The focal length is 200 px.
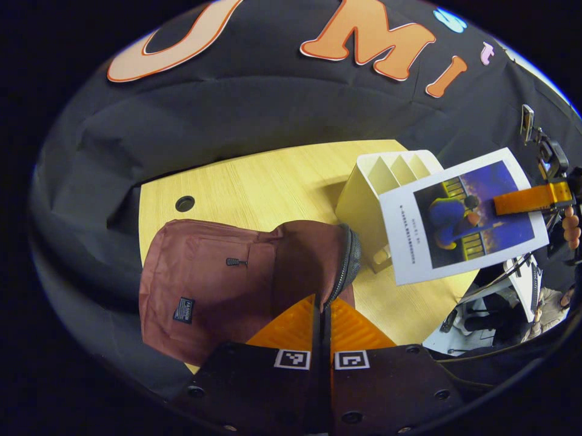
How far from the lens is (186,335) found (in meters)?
0.232

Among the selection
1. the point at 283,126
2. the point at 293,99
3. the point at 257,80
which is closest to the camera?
the point at 257,80

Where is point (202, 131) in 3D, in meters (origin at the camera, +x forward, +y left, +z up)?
(0.412, 0.232, 0.246)

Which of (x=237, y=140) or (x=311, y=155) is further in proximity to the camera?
(x=311, y=155)

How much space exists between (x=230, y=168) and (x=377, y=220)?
0.466m

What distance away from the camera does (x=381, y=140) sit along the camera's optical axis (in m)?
0.839

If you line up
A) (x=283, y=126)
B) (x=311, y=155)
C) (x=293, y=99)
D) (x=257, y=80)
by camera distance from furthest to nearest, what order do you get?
(x=311, y=155)
(x=283, y=126)
(x=293, y=99)
(x=257, y=80)

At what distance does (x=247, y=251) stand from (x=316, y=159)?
0.466 m

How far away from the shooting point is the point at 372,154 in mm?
403

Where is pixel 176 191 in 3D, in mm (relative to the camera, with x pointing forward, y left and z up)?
(504, 345, 92)

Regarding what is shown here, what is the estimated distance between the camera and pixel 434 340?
2.570 ft

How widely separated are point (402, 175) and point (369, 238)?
0.228 metres

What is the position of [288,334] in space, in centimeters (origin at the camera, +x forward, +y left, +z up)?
(8.5, 0.3, -6.9)

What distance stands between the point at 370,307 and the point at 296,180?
17.95 inches

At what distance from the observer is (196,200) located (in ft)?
1.628

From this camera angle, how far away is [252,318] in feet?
0.933

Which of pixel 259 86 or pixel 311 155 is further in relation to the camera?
pixel 311 155

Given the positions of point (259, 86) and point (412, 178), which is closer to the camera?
point (259, 86)

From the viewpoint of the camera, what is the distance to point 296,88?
0.373 m

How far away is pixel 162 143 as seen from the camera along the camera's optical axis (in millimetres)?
382

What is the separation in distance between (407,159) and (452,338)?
5.001ft

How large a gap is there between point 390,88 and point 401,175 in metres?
0.348

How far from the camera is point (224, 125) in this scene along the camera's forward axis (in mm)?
424
